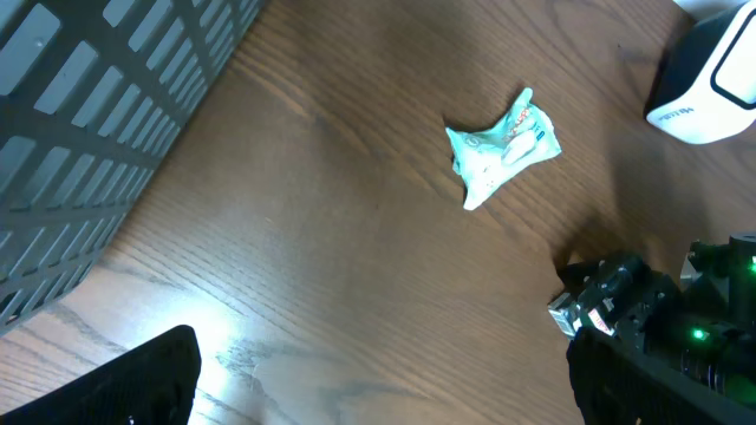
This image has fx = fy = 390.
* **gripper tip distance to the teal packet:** 11.4 in
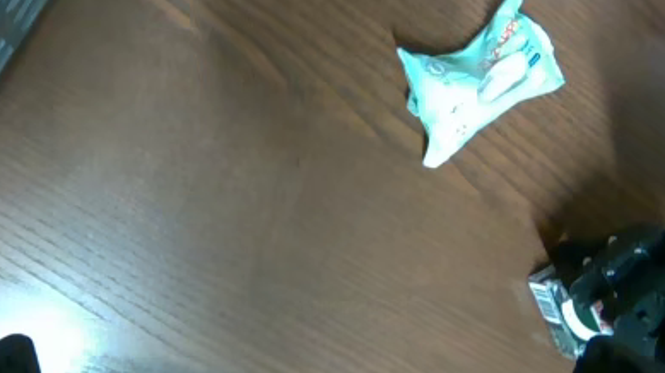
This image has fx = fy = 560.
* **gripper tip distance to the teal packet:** 11.4 in
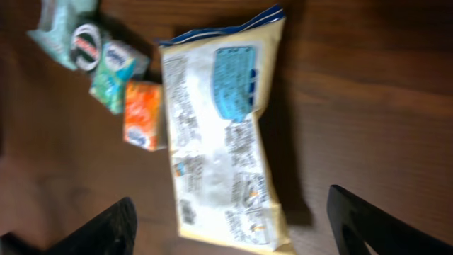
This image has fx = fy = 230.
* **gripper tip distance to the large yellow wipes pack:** 4.9 in
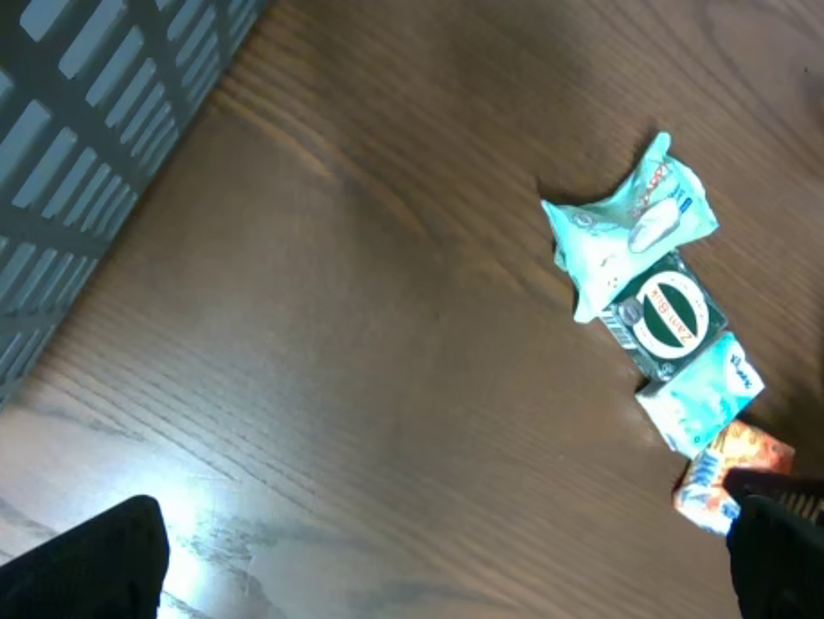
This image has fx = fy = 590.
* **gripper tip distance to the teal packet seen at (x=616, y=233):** 11.4 in
